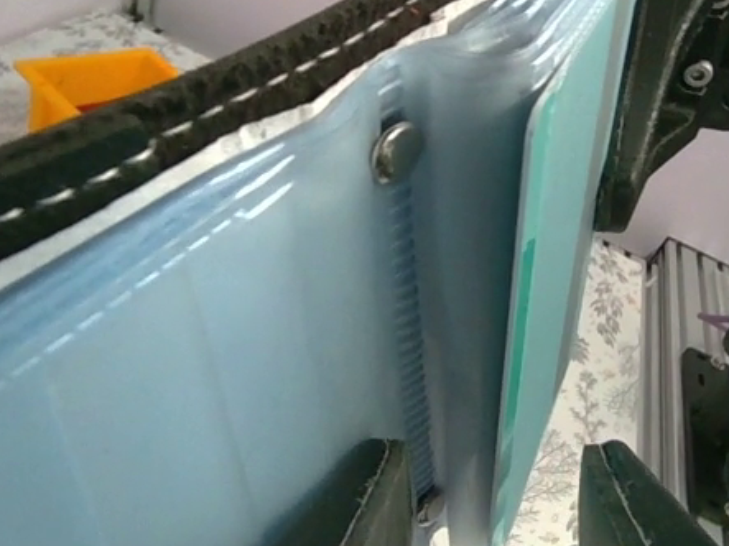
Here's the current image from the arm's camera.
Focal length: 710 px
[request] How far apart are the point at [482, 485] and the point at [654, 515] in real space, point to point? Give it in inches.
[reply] They're about 1.6 in apart.
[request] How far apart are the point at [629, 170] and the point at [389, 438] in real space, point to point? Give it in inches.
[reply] They're about 2.5 in apart.
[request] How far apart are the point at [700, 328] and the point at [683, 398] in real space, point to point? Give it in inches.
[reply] They're about 5.2 in apart.
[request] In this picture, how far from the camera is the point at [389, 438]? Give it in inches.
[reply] The depth is 3.7 in.
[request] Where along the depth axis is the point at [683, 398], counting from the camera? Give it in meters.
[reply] I'd estimate 0.641 m.
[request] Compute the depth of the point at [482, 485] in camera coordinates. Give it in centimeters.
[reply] The depth is 10.8 cm.
